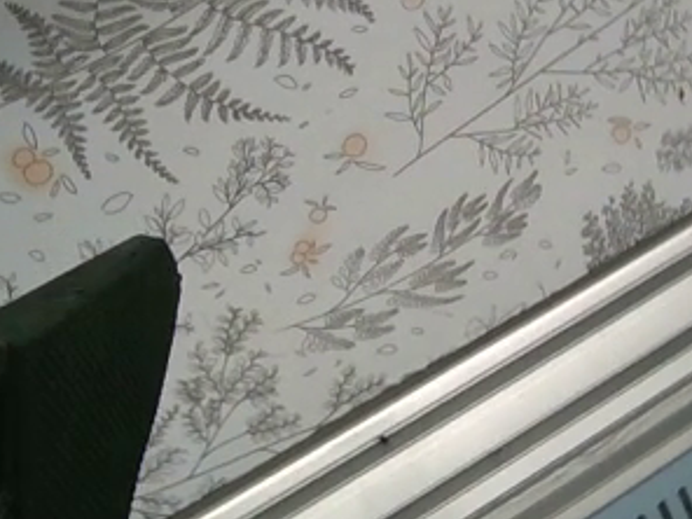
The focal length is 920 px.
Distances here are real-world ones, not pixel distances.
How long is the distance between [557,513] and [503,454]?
0.037 m

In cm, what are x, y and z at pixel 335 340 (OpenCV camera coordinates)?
(-0.3, 2.9, 34.4)

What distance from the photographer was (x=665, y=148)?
35.6 centimetres

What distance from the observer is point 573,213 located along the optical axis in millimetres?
353

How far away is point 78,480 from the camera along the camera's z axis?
0.395ft

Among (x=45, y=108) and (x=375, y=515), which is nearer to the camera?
(x=45, y=108)

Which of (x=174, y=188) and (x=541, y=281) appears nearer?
(x=174, y=188)

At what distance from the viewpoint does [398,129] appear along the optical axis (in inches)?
13.05

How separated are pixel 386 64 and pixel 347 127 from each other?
0.027 m

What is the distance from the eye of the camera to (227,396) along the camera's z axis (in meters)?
0.341

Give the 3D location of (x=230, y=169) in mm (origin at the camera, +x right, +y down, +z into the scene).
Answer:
(-40, -32, 322)

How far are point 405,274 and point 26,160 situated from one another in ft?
0.449

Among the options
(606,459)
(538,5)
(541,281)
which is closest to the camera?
(538,5)

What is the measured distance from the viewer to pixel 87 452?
123mm

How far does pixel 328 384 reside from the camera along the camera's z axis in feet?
1.140

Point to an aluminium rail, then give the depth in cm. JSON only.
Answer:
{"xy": [637, 375], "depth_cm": 37.5}

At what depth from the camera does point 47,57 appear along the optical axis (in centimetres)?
30.2

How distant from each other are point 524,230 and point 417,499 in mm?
112
